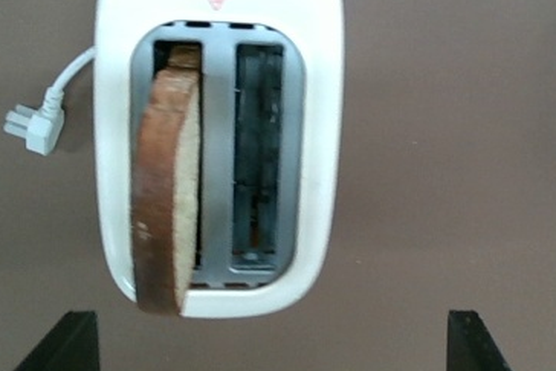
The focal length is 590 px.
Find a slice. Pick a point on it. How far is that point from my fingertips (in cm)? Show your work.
Where the fingertips would meet: at (275, 323), depth ≈ 16.4 cm
Slice: at (170, 135), depth ≈ 25.0 cm
Forward = object depth − fingertip depth = 25.0 − 16.4 = 8.6 cm
Right of the fingertips ≈ -5.0 cm
Down from the fingertips ≈ -4.7 cm
Total distance = √(forward² + right² + down²) = √(8.6² + (-5.0)² + (-4.7)²) = 11.0 cm
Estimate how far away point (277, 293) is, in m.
0.336
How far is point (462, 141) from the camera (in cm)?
49.9
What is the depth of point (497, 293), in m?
0.537
